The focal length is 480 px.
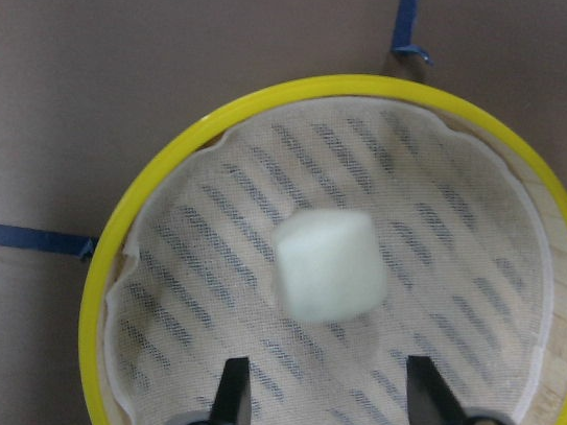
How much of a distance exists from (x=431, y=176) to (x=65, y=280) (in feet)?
0.613

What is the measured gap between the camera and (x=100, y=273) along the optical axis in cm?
20.0

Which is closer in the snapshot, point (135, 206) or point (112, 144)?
point (135, 206)

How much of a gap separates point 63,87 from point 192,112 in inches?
2.42

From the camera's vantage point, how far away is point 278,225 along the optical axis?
8.79 inches

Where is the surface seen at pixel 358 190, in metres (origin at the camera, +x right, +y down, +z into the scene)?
(0.035, -0.010, 0.227)

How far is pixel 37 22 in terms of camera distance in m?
0.227

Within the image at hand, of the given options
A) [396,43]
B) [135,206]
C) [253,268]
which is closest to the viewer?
[135,206]

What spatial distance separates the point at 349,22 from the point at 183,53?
84 mm

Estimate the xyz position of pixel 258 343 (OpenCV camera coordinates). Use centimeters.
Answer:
(-1.2, 6.1, 22.8)

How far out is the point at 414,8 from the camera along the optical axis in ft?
0.805

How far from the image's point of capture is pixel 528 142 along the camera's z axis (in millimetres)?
260

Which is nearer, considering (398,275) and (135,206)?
(135,206)

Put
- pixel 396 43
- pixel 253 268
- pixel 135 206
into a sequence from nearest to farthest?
pixel 135 206
pixel 253 268
pixel 396 43

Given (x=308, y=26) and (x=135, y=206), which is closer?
(x=135, y=206)

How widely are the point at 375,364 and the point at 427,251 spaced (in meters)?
0.061

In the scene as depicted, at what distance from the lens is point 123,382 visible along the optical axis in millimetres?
217

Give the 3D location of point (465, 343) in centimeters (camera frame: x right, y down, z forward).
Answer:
(9.1, 6.5, 24.0)

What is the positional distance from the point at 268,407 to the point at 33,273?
0.133 metres

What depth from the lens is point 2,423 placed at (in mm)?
249

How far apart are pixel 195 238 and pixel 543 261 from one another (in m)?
0.169

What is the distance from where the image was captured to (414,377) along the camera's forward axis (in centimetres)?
14.6

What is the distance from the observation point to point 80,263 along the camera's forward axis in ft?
0.794
